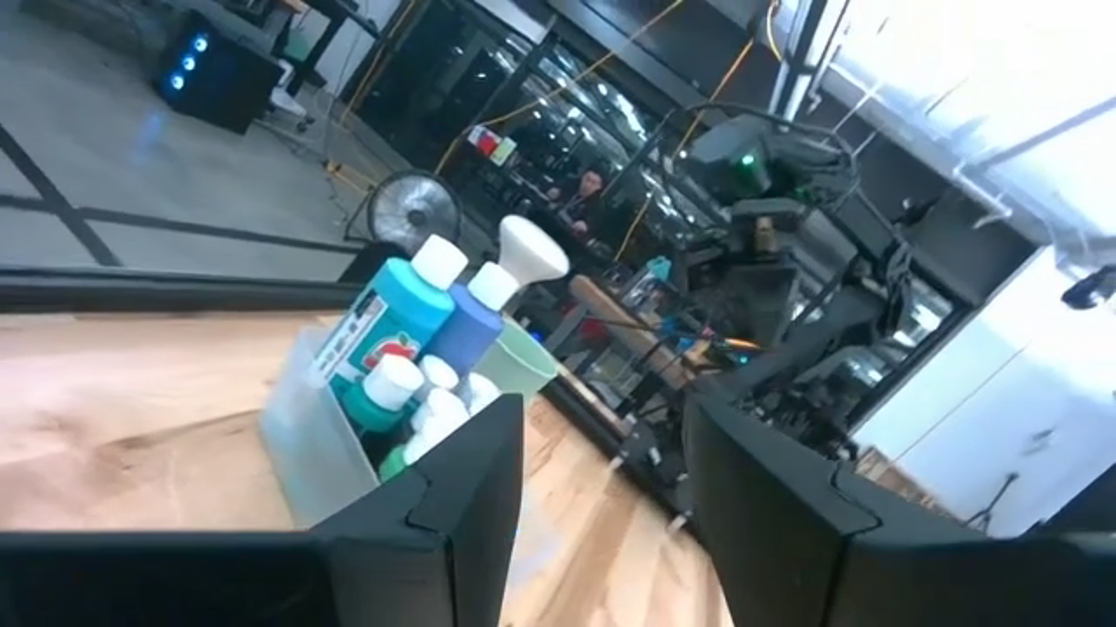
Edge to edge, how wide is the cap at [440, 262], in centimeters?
2.7 centimeters
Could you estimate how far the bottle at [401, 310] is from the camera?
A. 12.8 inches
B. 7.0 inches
A
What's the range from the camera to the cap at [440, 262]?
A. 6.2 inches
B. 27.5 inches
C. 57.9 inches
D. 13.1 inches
D
